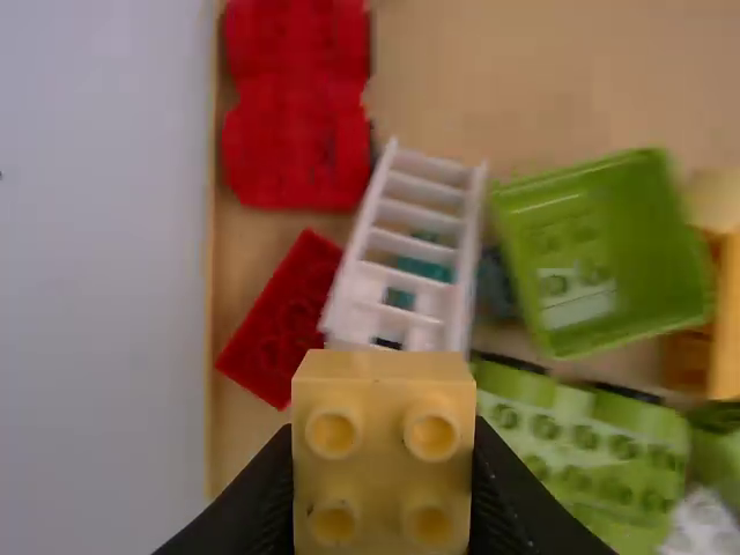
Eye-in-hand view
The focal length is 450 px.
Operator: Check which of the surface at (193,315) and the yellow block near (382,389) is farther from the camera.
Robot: the surface at (193,315)
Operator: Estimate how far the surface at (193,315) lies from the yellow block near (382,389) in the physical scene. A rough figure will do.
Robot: approx. 6 inches
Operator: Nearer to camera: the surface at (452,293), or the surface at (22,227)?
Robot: the surface at (452,293)
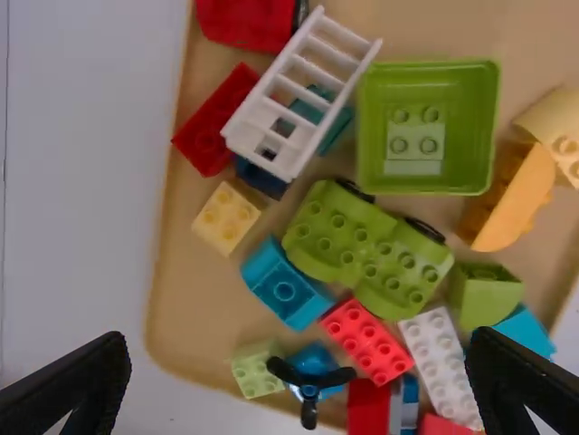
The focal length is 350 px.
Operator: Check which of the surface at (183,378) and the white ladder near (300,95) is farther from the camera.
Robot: the surface at (183,378)
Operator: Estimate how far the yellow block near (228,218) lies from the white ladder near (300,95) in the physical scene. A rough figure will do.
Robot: approx. 3 inches
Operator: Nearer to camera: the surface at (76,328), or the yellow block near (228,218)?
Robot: the yellow block near (228,218)
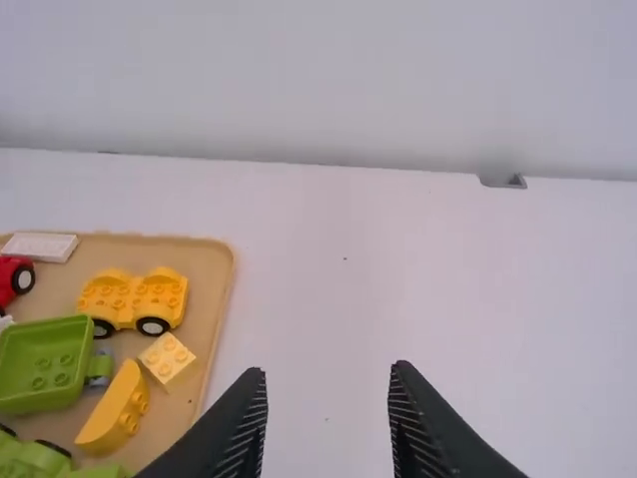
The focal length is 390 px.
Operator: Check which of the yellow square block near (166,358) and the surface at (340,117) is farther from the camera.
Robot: the surface at (340,117)
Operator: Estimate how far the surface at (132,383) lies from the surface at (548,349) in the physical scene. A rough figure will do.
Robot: approx. 14 inches
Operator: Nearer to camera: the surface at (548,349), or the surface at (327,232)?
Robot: the surface at (548,349)
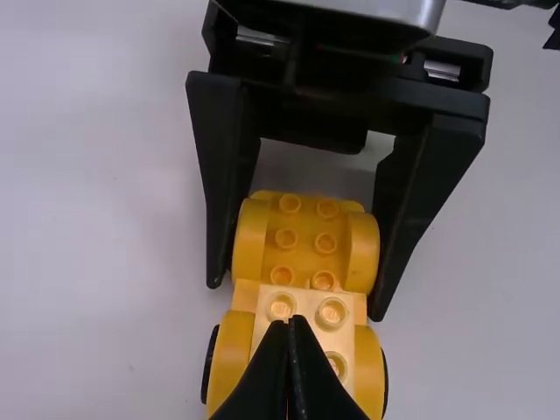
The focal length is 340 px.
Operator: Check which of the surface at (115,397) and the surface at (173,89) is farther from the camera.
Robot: the surface at (173,89)
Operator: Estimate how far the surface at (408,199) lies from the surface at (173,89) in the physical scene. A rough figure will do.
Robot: approx. 6 inches
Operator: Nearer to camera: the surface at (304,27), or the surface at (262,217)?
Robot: the surface at (304,27)
